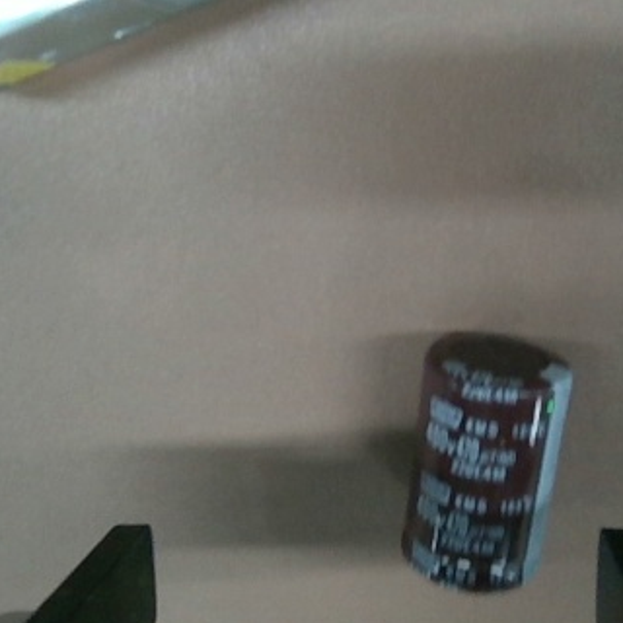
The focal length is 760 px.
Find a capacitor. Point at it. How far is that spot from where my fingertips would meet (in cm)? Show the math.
Where the fingertips would meet: pixel (375, 570), depth ≈ 16.4 cm
Capacitor: pixel (497, 392), depth ≈ 14.2 cm
Ahead = object depth − fingertip depth = 14.2 − 16.4 = -2.2 cm
Right of the fingertips ≈ 2.4 cm
Down from the fingertips ≈ -4.2 cm
Total distance = √(ahead² + right² + down²) = √((-2.2)² + 2.4² + (-4.2)²) = 5.3 cm
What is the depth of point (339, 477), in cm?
17.8
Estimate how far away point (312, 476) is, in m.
0.18
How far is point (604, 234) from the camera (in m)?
0.16
